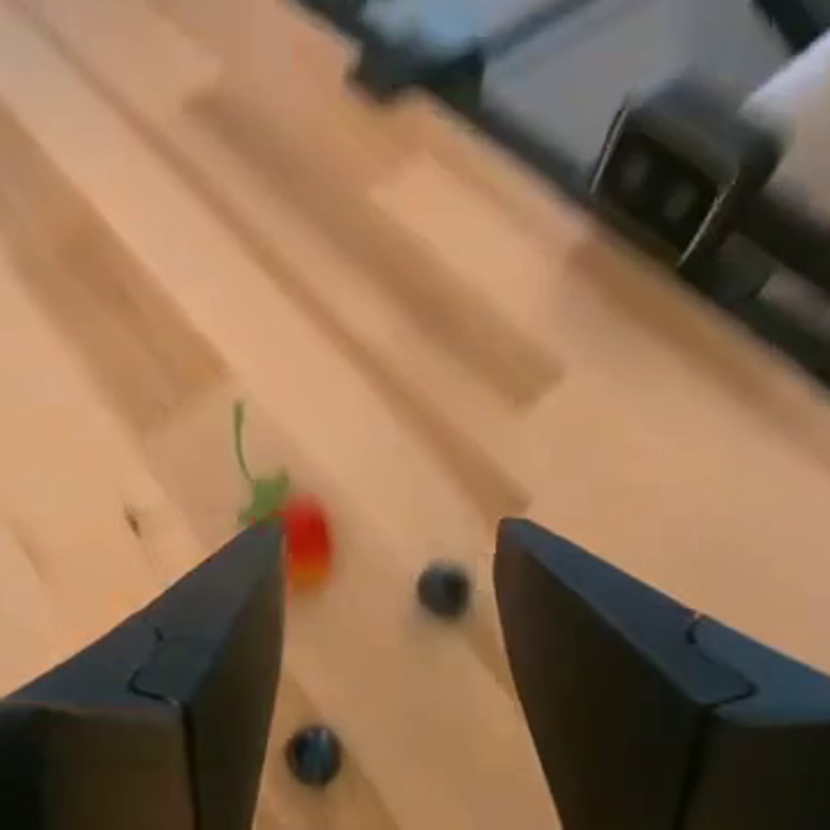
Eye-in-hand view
Input: Reading the picture like a line of English text, which of the dark berry at (443, 591) or the green stem at (263, 496) would you reach last?
Output: the dark berry
Input: A hand sweeping in sideways from the left side of the frame would come level with which one first, the green stem at (263, 496) or the dark berry at (443, 591)?
Output: the green stem
